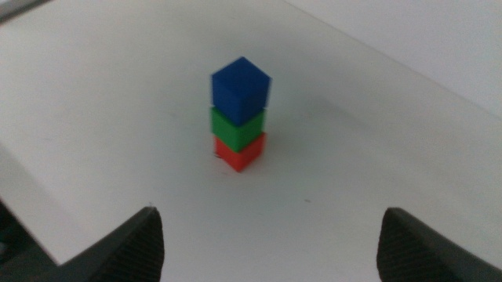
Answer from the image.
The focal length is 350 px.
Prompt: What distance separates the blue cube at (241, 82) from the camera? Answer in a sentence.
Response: In camera coordinates, the blue cube at (241, 82) has a depth of 0.39 metres.

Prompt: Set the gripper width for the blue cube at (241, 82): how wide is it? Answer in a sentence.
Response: The real-world width of the blue cube at (241, 82) is close to 0.07 metres.

